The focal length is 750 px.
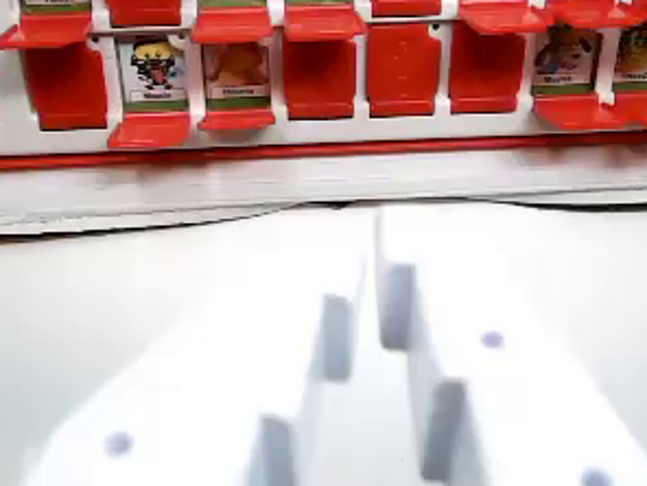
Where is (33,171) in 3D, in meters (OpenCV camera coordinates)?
(-0.115, -0.028, 0.294)

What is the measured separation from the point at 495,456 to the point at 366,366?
0.246 meters

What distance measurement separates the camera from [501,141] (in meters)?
0.304

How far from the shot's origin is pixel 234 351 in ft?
0.248

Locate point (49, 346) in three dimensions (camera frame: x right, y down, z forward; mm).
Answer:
(-106, 40, 295)

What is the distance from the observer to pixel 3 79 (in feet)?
0.889

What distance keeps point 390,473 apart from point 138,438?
9.62 inches

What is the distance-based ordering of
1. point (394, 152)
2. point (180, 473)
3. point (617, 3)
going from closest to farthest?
point (180, 473) → point (617, 3) → point (394, 152)

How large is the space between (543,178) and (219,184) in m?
0.131

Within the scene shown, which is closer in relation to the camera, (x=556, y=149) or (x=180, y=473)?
(x=180, y=473)

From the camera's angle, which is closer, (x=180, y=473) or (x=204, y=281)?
(x=180, y=473)

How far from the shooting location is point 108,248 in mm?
307

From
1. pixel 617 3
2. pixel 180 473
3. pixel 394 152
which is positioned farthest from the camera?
pixel 394 152

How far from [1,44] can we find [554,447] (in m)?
0.234

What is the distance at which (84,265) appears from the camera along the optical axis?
30.4 cm

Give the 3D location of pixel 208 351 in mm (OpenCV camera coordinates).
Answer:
(-11, 11, 75)

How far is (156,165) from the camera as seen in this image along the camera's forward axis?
299mm

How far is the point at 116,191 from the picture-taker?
299 millimetres

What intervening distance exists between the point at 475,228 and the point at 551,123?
52mm

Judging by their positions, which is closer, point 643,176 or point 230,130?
point 230,130

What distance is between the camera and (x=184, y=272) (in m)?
0.306

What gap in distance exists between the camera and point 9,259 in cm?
30.3

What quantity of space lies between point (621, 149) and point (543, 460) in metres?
0.275
